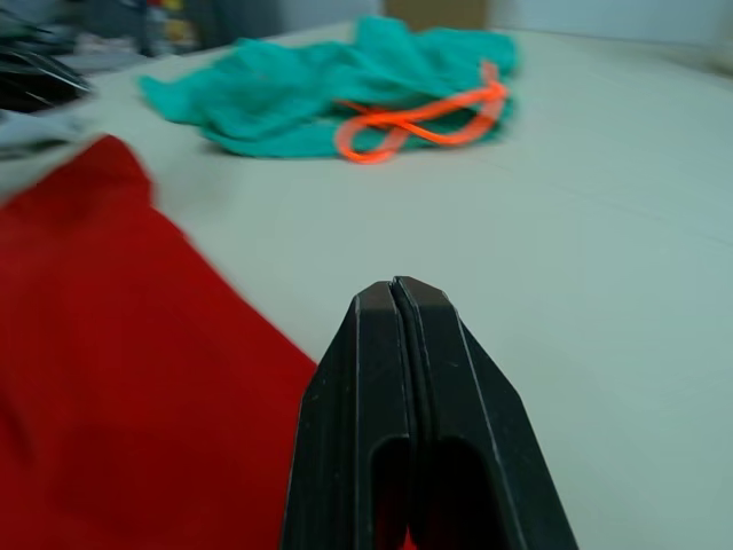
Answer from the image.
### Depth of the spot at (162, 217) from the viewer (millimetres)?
263 mm

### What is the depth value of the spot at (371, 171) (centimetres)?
32.4 cm

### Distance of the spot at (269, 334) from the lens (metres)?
0.187 m

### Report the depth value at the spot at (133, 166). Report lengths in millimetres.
296 mm

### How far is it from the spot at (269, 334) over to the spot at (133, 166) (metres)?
0.185 m

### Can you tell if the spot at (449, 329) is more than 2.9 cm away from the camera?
Yes

